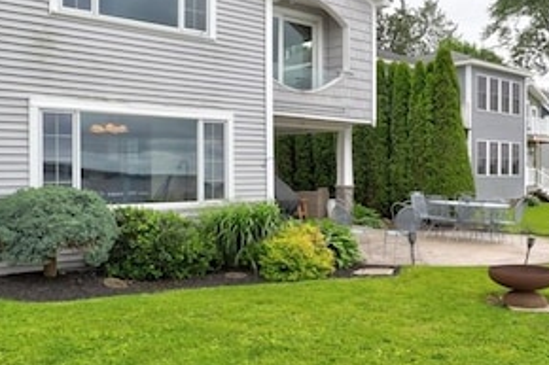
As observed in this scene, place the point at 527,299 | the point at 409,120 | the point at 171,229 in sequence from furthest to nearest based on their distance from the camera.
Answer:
the point at 409,120, the point at 171,229, the point at 527,299

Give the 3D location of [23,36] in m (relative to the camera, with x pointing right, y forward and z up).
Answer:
(-3.62, 7.77, 2.10)

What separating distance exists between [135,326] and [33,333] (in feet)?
3.18

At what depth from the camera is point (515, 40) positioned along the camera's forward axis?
166 feet

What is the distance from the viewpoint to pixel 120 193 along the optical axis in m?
8.60

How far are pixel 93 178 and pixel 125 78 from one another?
5.58ft

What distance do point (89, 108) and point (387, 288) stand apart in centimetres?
514

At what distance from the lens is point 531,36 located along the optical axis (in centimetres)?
4973

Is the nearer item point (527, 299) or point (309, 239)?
point (527, 299)

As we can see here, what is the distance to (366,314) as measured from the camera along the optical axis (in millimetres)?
6328

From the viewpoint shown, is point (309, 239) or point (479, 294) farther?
point (309, 239)

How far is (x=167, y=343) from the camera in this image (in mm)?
5146

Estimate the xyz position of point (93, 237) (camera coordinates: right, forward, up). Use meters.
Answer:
(-2.44, 7.32, -0.74)

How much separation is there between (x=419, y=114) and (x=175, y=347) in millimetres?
15377

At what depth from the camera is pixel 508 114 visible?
25.3 metres

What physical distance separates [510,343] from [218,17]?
23.7 ft

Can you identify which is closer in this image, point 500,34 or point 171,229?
point 171,229

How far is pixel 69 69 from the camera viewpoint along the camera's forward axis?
8156 mm

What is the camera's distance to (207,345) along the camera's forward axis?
5134 mm

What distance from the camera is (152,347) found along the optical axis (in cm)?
503

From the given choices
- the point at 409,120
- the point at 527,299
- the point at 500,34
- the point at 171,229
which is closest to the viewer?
the point at 527,299

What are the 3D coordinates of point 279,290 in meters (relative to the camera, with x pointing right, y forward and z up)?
(0.05, 7.44, -1.46)

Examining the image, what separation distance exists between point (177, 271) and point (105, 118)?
8.71ft
